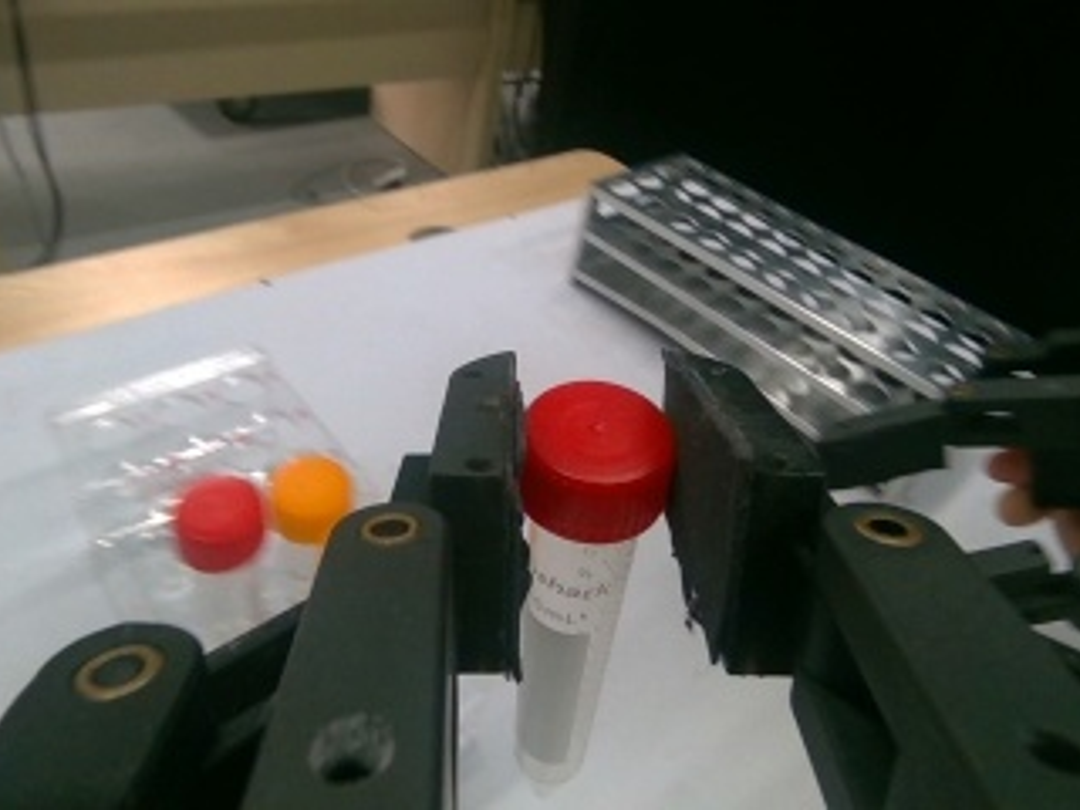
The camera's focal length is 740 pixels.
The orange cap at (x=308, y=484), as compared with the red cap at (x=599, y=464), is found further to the left in the image.
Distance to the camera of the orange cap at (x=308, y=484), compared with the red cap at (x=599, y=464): farther.
